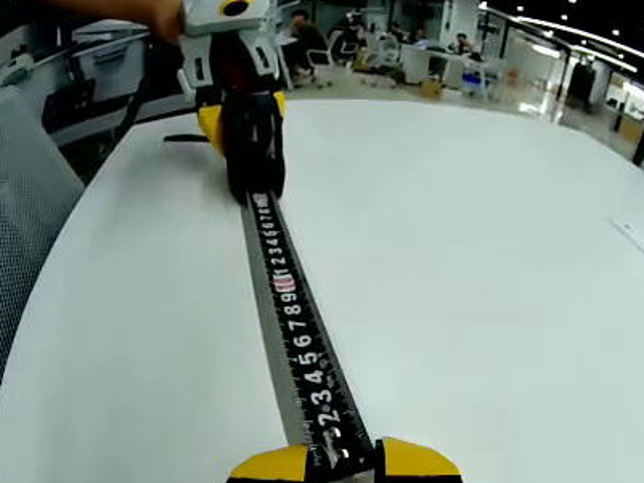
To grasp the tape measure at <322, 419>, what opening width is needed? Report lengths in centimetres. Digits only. 3.0
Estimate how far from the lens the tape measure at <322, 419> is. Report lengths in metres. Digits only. 0.123
